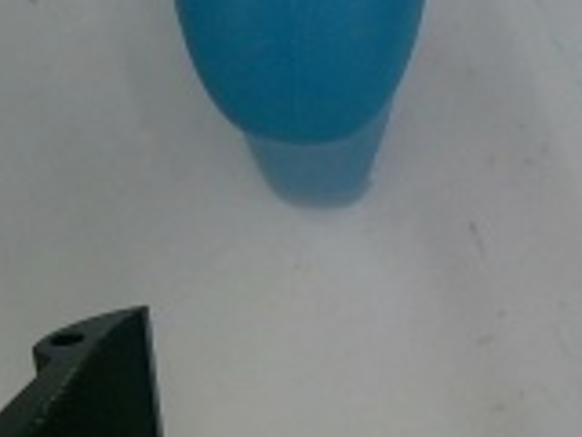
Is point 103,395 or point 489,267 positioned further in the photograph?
point 489,267

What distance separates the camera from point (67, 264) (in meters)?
0.319

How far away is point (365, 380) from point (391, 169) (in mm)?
84

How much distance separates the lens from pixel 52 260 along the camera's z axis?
0.319 meters

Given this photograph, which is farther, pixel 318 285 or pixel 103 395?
pixel 318 285

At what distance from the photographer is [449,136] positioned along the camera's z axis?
0.313 metres

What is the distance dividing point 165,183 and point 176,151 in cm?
1.3

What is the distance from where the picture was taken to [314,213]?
314mm

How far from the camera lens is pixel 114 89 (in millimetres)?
324

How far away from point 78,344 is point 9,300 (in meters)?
0.243

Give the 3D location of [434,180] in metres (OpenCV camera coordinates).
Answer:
(0.057, -0.015, 0.312)

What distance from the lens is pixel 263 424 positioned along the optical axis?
1.009ft

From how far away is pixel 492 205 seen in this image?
1.015 feet

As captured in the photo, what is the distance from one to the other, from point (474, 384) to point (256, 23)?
198 mm

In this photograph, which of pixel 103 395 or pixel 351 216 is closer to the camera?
pixel 103 395

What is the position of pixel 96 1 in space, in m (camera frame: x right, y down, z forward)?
(-0.074, -0.083, 0.327)

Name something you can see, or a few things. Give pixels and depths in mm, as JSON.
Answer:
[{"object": "blue bottle", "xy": [303, 16], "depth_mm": 150}]

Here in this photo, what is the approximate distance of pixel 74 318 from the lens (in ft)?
1.039
